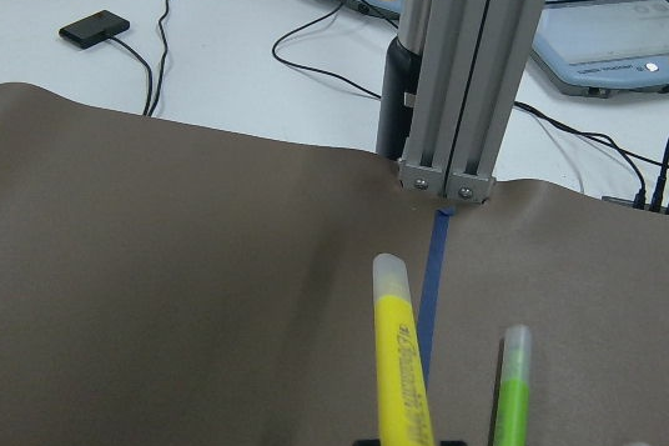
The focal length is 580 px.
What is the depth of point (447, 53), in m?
0.362
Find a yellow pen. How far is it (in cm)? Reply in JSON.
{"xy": [400, 362], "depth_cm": 17.7}
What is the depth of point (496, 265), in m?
0.382
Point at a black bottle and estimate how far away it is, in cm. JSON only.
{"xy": [405, 74], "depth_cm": 42.2}
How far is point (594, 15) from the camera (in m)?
0.836
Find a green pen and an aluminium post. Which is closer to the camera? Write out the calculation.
Green pen: at (509, 397), depth: about 30.6 cm
Aluminium post: at (468, 49), depth: about 35.6 cm
Comparison: 30.6 < 35.6
Closer: green pen
